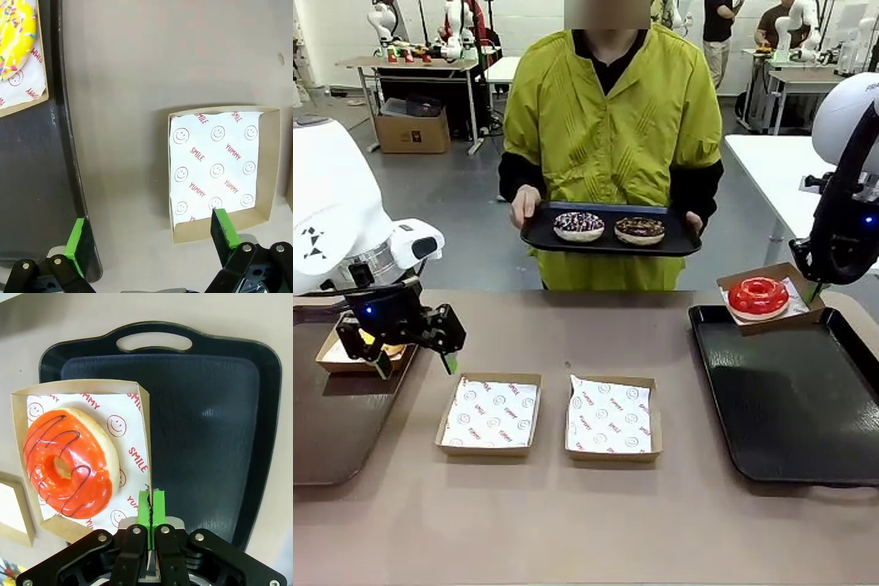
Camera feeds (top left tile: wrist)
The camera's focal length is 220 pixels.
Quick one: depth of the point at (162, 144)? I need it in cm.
23.4 cm

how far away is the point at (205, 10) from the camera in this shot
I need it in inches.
8.2 in

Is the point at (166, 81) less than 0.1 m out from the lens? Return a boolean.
False

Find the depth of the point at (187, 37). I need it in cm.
21.3 cm

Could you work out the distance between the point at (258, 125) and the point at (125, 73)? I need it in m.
0.168 m

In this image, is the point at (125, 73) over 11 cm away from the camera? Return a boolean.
True

